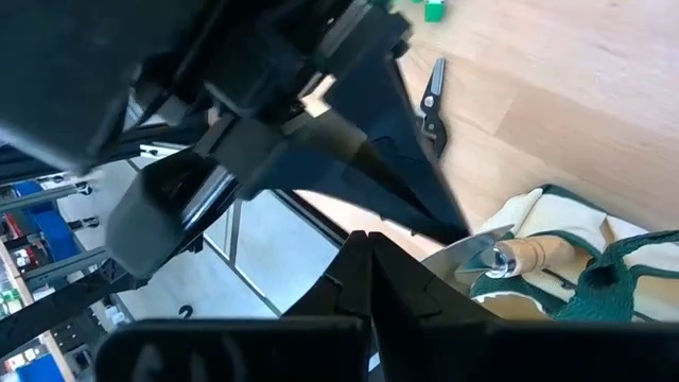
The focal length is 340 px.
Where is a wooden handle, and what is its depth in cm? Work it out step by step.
Position in the image: (541, 253)
Edge pixels: (532, 237), (540, 269)
Size in the image = √((540 - 532)² + (269 - 237)²) = 33 px
True size ≈ 1.6 cm
Distance from the camera = focal length · true size / size in the image = 340 · 1.6 / 33 = 16.5 cm
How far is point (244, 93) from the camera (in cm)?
9.5
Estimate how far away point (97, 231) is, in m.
3.836
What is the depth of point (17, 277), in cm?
304.5
